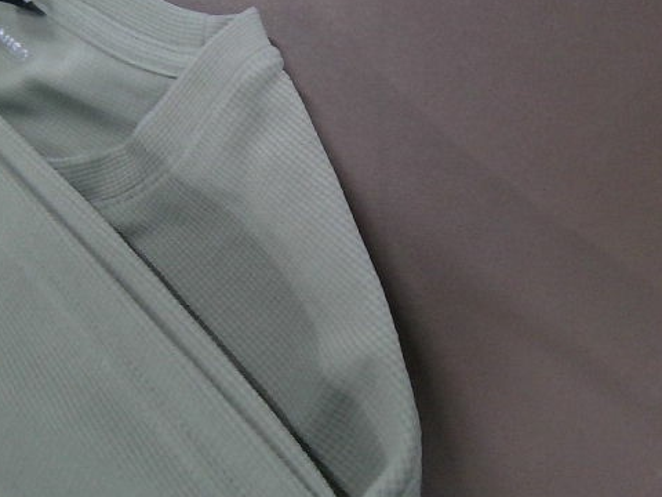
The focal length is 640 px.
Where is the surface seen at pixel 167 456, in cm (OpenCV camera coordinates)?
(-5.4, 6.8, 20.9)

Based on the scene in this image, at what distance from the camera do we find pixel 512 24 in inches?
8.66

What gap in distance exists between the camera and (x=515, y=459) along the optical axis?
0.22 m

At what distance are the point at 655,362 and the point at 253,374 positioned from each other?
0.13m

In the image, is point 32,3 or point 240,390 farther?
point 32,3

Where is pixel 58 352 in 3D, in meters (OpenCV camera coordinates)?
(-0.096, 0.037, 0.223)

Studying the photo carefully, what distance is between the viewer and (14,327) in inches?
8.97

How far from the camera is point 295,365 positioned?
8.71 inches

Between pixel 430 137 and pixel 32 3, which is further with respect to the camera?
pixel 32 3

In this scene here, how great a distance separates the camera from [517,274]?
0.713 feet

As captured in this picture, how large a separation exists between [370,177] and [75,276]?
0.361 feet

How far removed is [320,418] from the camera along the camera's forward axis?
8.40 inches

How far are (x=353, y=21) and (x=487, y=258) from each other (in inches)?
3.82

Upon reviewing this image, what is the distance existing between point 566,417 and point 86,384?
0.532 ft

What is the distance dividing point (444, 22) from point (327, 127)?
0.06m

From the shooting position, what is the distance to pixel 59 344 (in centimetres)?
22.3

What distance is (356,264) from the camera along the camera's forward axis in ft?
0.69

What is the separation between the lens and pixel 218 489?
0.20 meters

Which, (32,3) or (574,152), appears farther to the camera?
(32,3)

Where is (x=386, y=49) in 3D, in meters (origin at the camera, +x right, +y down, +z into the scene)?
(0.020, -0.071, 0.226)

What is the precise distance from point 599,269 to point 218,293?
0.430 feet
